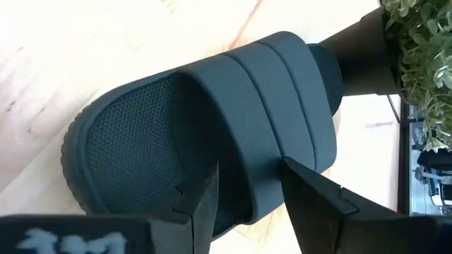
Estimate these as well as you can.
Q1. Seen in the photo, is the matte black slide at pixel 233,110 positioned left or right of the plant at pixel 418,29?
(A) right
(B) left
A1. B

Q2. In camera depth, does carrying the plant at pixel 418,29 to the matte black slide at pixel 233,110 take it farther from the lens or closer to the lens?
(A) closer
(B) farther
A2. A

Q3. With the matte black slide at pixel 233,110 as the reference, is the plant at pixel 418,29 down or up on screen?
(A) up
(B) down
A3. A

